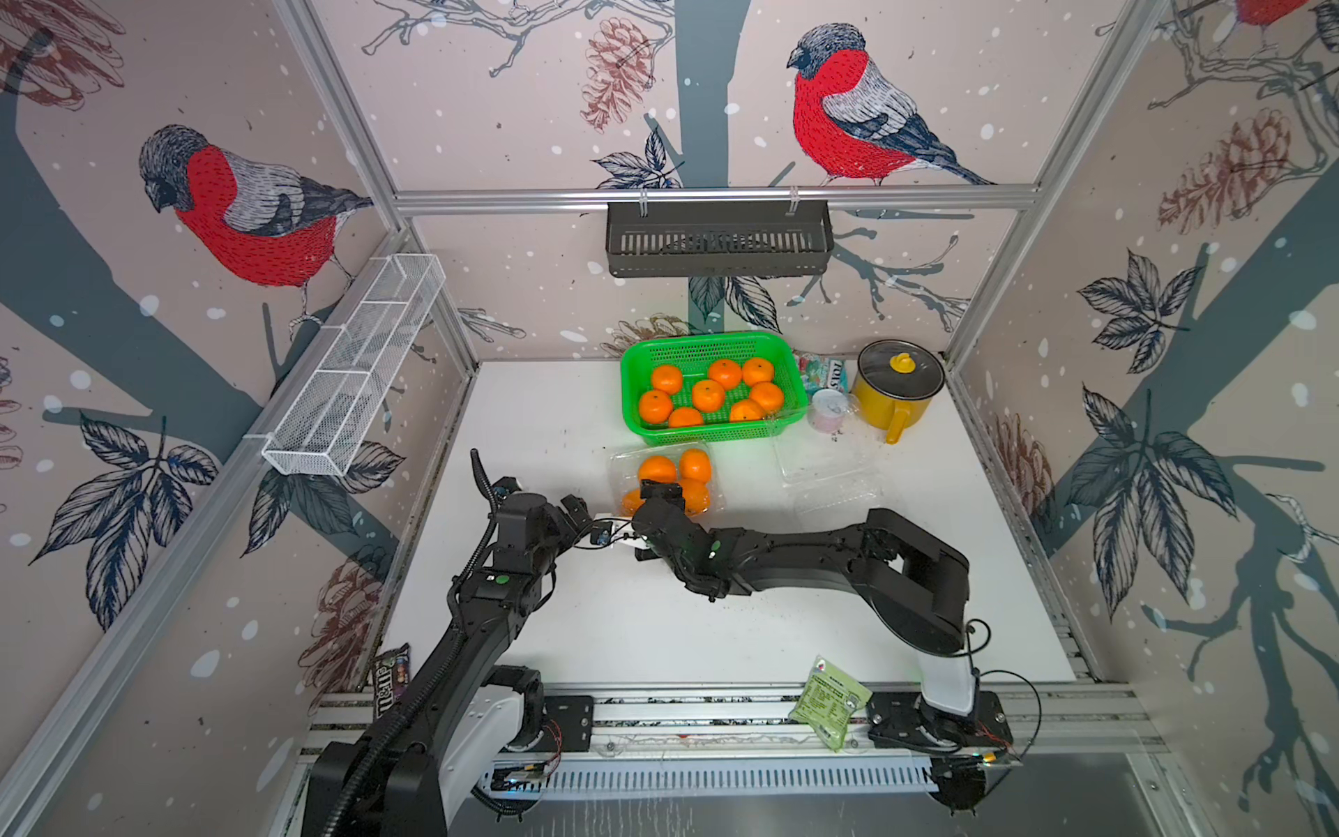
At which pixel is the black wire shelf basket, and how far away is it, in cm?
(650, 239), 107.8 cm
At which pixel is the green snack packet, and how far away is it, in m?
(821, 371), 1.160 m
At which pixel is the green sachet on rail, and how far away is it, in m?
(823, 705), 0.754 m
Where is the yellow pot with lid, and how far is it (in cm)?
(896, 380), 102.4 cm
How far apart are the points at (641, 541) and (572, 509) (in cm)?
16.8
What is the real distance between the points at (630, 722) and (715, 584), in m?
0.301
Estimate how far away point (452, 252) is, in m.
1.044
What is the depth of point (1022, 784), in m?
0.697
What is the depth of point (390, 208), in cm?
93.1
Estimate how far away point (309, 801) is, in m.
0.399
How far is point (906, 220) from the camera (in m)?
0.993
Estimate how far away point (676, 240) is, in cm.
107.6
